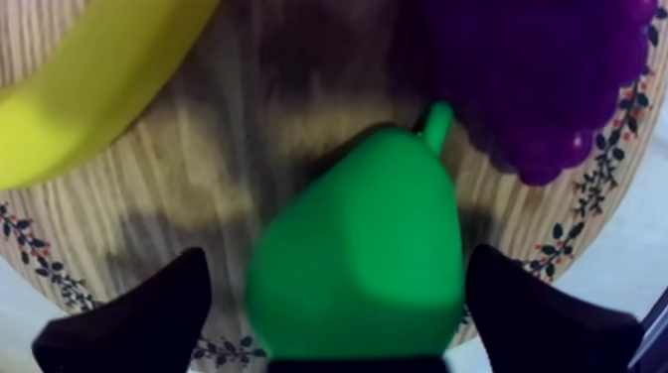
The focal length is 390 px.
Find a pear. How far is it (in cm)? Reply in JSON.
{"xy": [370, 299], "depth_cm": 9.9}
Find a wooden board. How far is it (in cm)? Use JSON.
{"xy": [234, 149], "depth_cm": 13.7}
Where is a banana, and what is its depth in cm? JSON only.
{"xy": [90, 88], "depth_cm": 8.4}
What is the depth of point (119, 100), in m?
0.09
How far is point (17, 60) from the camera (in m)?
0.10
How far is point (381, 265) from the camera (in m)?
0.10
